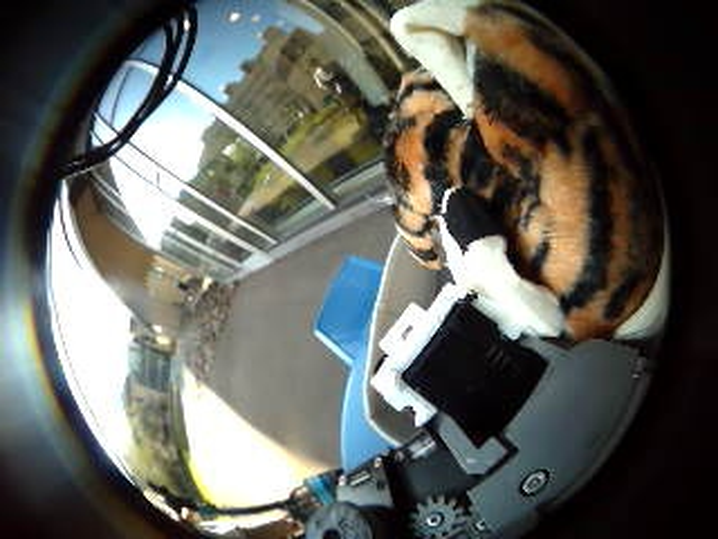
depth of the spot at pixel (227,245) (cm) = 241.6
point-to-point distance the spot at pixel (227,245)–the spot at pixel (317,135) (cm) = 234.9
estimated depth of the spot at pixel (317,135) (cm) = 114.0
the spot at pixel (265,387) to the spot at pixel (308,414) straight line (cm) = 75.5
the spot at pixel (265,387) camera range (cm) = 152.4
depth reading for the spot at pixel (221,162) (cm) = 119.5
depth reading for the spot at pixel (308,414) (cm) = 111.6
